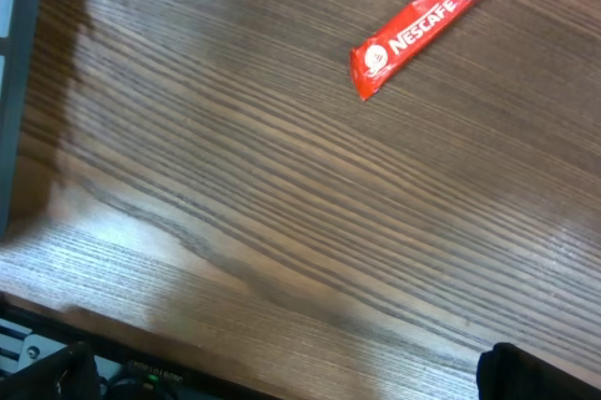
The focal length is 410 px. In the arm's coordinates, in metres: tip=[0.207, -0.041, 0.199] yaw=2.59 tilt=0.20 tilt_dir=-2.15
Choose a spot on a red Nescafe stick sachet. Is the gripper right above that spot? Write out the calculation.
Red Nescafe stick sachet: pixel (377, 59)
Going straight down, the gripper lands at: (291, 193)
Offset right in the image ≈ 0.055 m
Offset up in the image ≈ 0.095 m
Image right, in the arm's axes = (cos(yaw), sin(yaw)) = (cos(2.59), sin(2.59)) = (-0.852, 0.524)
Image up, in the arm's axes = (-sin(yaw), cos(yaw)) = (-0.524, -0.852)
Move = offset right × image right + offset up × image up = 0.055 × (-0.852, 0.524) + 0.095 × (-0.524, -0.852) = (-0.097, -0.052) m
New position = tip + move = (0.207, -0.041) + (-0.097, -0.052) = (0.110, -0.093) m
Length of the move = √((-0.097)² + (-0.052)²) = 0.110 m
Lined up (within 0.02 m)? 0.110 ≥ 0.02, so no
